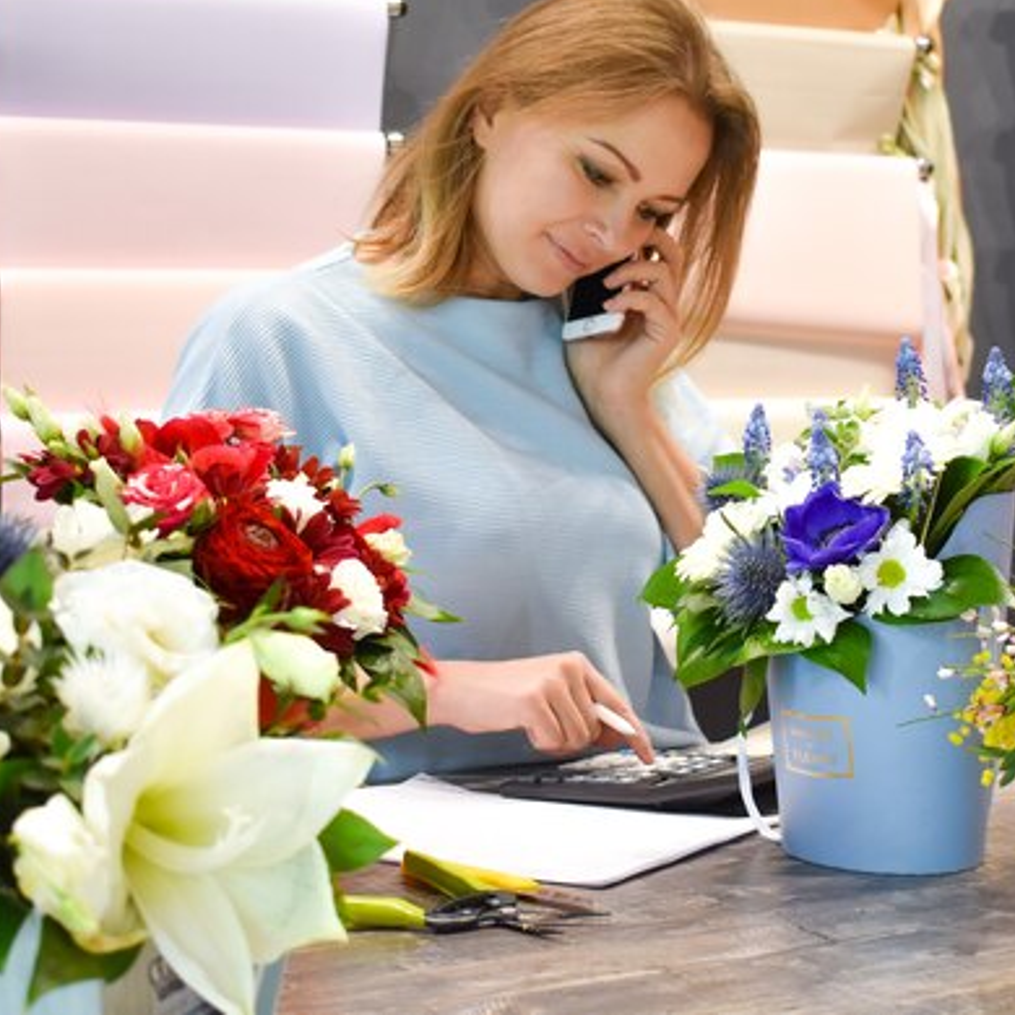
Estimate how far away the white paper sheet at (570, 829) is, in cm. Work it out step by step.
Edges: (355, 791), (738, 839)
Physical size ≈ 31.5 cm
Apparent size = sqrt((738 - 355)^2 + (839 - 791)^2) = 386 px
Focal length ≈ 2120 px
Depth = focal length * physical size / apparent size = 2120 * 31.5 / 386 = 173.0 cm
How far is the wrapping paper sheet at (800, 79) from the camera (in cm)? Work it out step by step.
Edges: (711, 34), (917, 49)
Physical size ≈ 35.4 cm
Apparent size = sqrt((917 - 711)^2 + (49 - 34)^2) = 207 px
Depth = focal length * physical size / apparent size = 2120 * 35.4 / 207 = 362.6 cm
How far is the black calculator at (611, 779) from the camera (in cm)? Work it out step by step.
Edges: (451, 782), (775, 782)
Physical size ≈ 29.0 cm
Apparent size = 775 - 451 = 324 px
Depth = focal length * physical size / apparent size = 2120 * 29.0 / 324 = 189.8 cm
